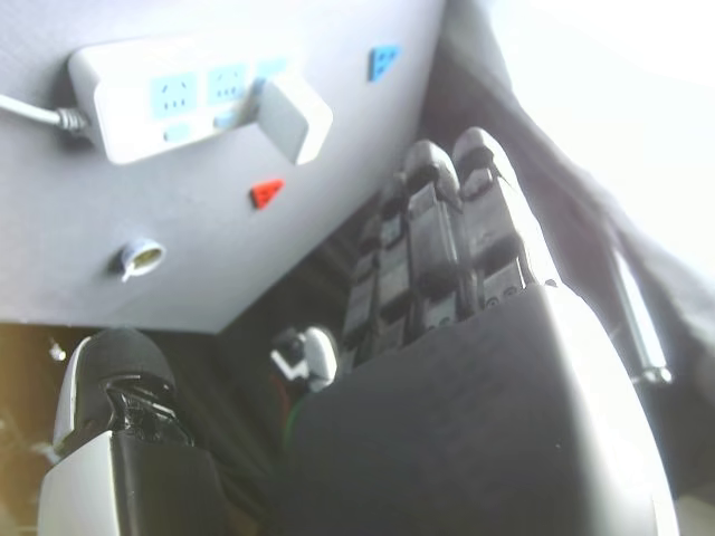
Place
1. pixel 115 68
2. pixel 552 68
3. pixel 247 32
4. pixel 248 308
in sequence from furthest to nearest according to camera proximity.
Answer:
pixel 248 308 → pixel 552 68 → pixel 247 32 → pixel 115 68

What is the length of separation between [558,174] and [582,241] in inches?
5.19

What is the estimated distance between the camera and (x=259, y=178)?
47.7cm

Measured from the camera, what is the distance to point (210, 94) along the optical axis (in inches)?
10.83

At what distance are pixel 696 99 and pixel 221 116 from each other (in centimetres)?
53.5

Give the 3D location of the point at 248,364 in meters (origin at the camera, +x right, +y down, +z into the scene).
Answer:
(-0.318, 0.189, 0.874)

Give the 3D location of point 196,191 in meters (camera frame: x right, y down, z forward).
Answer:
(-0.204, -0.103, 0.403)

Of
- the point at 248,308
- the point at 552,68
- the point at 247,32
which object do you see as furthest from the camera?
the point at 248,308

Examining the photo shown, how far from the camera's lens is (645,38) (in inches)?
16.97

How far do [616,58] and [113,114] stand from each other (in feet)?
1.815

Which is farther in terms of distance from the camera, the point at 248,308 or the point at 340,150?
the point at 248,308

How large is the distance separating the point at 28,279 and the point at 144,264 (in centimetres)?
10.2

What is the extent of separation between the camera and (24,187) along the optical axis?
0.252 meters

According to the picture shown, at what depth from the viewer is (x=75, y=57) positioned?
21.2 centimetres

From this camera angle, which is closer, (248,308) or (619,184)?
(619,184)

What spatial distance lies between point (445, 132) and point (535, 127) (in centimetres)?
19.4

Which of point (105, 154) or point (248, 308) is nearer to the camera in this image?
point (105, 154)

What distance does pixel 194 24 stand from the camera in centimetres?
25.8

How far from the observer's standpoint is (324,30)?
0.364 m

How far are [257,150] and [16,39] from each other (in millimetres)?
249

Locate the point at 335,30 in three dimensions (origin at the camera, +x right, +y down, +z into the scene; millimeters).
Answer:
(-48, -262, 376)

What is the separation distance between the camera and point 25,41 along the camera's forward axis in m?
0.191

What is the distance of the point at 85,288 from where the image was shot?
0.381m
